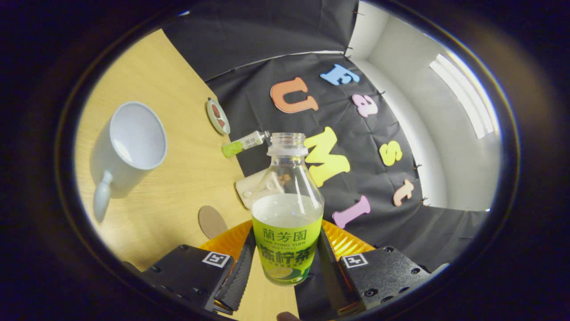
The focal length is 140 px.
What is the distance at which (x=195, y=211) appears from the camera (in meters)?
0.239

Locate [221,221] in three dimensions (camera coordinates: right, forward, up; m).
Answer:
(-0.178, 0.319, -0.175)

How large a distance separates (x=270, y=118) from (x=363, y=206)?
2.987 feet

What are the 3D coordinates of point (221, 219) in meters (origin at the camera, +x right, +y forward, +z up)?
(-0.180, 0.323, -0.170)

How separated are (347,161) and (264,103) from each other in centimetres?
69.7

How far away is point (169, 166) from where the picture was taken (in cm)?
21.3

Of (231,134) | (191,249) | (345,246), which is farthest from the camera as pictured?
(231,134)

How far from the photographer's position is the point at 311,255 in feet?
0.371

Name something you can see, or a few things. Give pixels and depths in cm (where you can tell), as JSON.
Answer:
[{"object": "clear uncapped bottle", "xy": [287, 209]}, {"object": "wooden table", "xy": [177, 178], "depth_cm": 22.9}, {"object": "white cup", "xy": [129, 147]}, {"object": "orange plate", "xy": [347, 243], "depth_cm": 9.2}, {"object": "small round brown coaster", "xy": [211, 222], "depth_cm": 27.4}, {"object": "small dish", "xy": [218, 116]}]

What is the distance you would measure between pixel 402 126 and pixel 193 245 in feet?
5.365

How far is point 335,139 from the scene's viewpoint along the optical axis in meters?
0.909

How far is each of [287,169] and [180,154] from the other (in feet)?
0.997

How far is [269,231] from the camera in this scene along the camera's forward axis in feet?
0.329

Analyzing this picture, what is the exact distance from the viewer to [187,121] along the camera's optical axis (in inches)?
13.95

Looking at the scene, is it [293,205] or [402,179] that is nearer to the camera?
[293,205]

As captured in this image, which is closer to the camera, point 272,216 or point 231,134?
point 272,216

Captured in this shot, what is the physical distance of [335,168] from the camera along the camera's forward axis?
2.908 ft

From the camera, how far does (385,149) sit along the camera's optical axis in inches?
36.90
